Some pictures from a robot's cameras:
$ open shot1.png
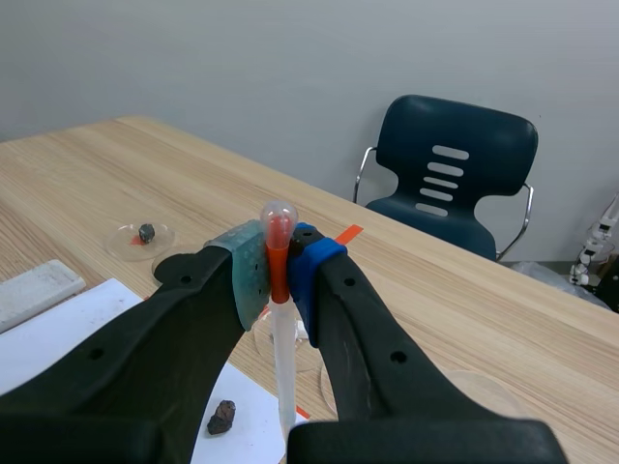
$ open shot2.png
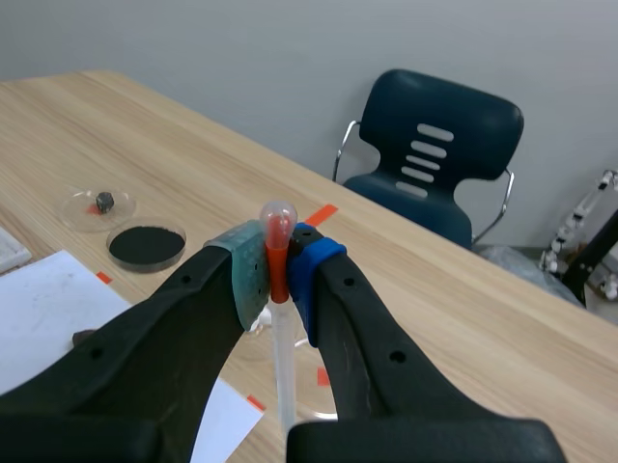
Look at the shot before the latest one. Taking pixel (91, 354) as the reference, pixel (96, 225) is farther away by 492 mm.
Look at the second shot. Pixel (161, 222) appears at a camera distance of 499 mm.
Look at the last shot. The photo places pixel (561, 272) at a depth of 1670 mm.
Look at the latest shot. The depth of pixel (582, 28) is 996 mm.
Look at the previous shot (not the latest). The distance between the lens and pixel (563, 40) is 1024 mm.
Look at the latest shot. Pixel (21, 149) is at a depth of 565 mm.
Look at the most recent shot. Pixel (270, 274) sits 120 mm from the camera.
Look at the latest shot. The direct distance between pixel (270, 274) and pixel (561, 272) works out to 1918 mm.
